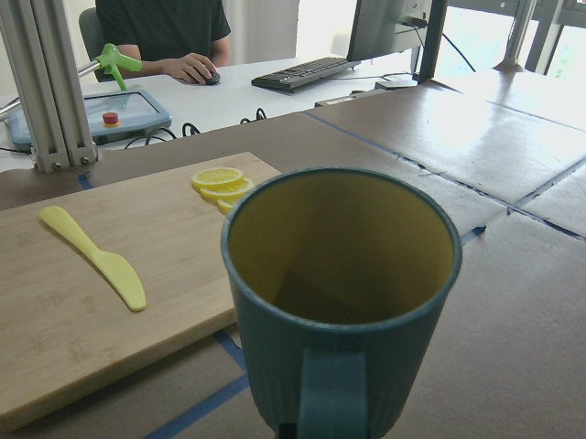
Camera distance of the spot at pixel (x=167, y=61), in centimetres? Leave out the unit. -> 128.3
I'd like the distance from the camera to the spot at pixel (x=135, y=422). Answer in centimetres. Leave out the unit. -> 25.8
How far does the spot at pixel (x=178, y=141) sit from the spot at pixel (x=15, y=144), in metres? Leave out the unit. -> 0.377
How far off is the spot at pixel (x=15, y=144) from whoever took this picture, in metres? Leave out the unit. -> 0.778
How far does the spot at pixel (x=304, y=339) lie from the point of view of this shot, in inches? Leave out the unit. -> 4.7
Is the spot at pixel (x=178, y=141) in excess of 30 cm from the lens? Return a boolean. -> True
